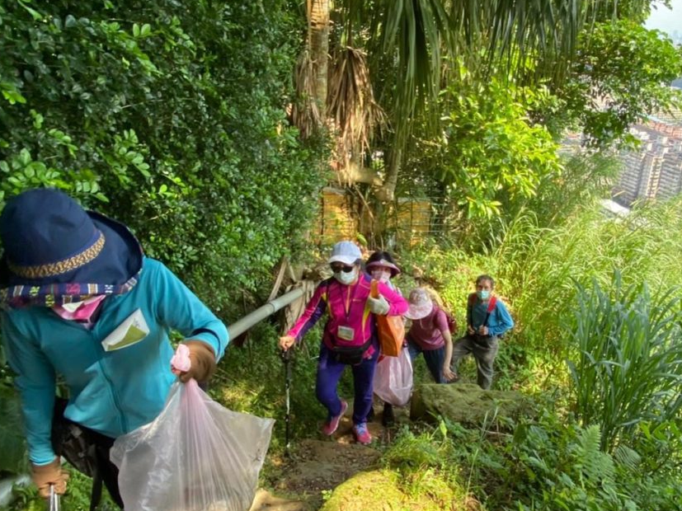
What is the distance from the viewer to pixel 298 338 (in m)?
3.06

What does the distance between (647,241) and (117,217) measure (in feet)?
19.4

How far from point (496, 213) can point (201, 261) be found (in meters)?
4.18

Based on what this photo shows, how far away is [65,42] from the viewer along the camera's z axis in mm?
1831

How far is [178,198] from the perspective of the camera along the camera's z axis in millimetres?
2561

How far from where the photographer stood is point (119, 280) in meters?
1.47

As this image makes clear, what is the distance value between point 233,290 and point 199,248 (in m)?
0.95

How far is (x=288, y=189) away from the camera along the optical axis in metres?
3.69

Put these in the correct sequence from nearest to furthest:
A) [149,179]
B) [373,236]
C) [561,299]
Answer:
[149,179], [561,299], [373,236]

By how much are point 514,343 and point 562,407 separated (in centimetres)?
202

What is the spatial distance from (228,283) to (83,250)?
77.1 inches

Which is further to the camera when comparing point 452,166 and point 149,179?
point 452,166

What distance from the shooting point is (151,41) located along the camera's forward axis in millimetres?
2243

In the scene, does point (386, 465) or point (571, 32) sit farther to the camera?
point (571, 32)

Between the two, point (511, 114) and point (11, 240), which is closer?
point (11, 240)

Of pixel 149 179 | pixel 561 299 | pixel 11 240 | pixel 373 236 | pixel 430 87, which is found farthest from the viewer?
pixel 373 236

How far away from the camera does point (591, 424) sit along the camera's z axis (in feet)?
7.80

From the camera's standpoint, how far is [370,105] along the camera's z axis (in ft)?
16.6

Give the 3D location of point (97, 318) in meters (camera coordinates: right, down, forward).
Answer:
(-0.74, 0.20, 1.53)

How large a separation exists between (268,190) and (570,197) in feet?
17.9

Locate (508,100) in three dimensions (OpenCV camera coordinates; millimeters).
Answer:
(1865, -1703, 5384)

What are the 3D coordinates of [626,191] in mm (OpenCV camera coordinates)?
(4784, -1065, 7877)

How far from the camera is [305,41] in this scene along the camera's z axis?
4200 mm
